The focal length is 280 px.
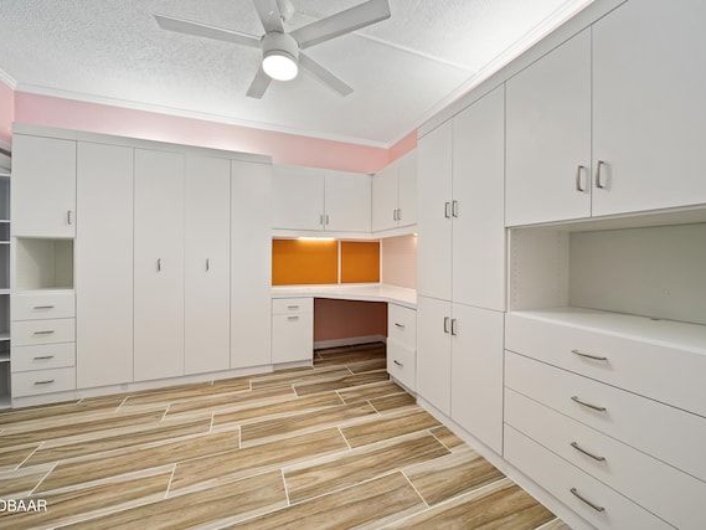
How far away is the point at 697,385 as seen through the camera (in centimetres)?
94

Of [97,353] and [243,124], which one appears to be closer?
[97,353]

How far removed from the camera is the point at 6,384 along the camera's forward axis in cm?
229

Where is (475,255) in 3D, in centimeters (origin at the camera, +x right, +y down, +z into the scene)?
(76, -6, 178)

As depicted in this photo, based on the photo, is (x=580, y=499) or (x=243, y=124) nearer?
(x=580, y=499)

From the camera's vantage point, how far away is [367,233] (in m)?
3.54

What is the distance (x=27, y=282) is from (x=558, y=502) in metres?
3.91

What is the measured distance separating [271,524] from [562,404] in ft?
4.72

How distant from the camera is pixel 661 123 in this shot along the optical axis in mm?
1011

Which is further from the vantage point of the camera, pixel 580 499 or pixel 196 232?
pixel 196 232

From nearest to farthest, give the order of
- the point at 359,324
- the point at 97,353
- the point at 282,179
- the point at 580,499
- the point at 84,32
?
the point at 580,499 → the point at 84,32 → the point at 97,353 → the point at 282,179 → the point at 359,324

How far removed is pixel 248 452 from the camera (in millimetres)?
1726

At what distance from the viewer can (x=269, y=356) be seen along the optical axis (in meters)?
2.92

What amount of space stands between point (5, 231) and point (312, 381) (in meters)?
2.97

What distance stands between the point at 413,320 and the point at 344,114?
2412mm

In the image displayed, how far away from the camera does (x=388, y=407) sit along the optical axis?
89.9 inches

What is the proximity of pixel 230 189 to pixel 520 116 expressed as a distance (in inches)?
95.2

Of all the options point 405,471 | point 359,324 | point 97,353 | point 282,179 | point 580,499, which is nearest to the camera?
point 580,499

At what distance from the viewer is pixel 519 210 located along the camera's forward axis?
1.51 meters

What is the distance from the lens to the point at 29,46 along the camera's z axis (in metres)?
2.09

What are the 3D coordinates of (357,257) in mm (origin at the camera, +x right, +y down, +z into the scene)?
(62, -102, 3919)

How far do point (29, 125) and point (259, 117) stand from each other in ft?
6.33

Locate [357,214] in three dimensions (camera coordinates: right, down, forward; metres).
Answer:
(0.06, -0.63, 3.49)
